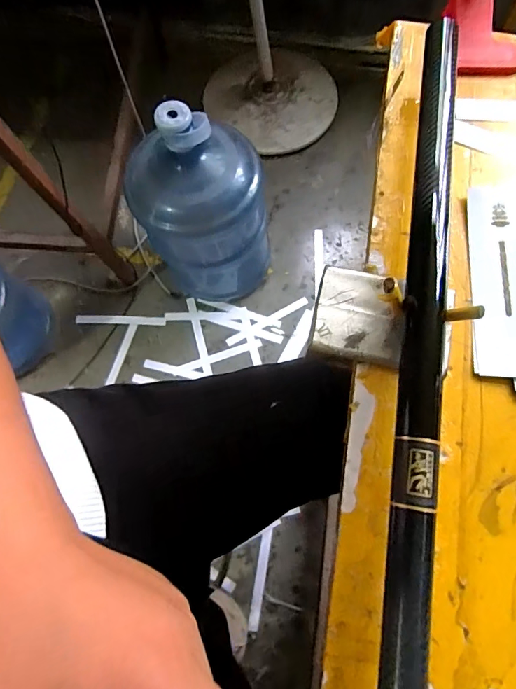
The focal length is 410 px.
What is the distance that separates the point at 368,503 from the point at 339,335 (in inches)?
3.68

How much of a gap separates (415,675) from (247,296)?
902mm

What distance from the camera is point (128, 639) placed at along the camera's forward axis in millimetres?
152

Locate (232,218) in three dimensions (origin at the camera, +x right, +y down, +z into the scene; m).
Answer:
(-0.042, -0.231, 0.732)

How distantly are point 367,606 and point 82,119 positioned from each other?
1.40m

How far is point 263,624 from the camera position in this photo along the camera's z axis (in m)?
0.84

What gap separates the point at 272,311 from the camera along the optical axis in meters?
1.01

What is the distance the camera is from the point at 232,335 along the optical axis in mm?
1008

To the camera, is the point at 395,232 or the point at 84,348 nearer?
the point at 395,232

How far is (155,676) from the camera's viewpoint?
146mm

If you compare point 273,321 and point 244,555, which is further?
point 273,321

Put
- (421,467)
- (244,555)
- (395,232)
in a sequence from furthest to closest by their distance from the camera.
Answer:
(244,555) → (395,232) → (421,467)

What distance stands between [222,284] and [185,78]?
84.8cm

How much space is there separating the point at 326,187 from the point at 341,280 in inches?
36.55

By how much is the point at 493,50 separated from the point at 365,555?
0.37 meters

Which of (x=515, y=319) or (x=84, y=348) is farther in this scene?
(x=84, y=348)

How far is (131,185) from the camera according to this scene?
2.505 ft

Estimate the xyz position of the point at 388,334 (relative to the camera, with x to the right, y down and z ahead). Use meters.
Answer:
(0.079, -0.007, 0.238)

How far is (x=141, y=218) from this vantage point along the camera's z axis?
2.545 feet

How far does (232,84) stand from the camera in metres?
1.12

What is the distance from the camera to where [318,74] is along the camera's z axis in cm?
115.7

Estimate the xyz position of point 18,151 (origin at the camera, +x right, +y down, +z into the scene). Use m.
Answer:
(-0.361, -0.297, 0.639)

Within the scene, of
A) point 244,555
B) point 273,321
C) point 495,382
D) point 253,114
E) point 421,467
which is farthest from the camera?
point 253,114
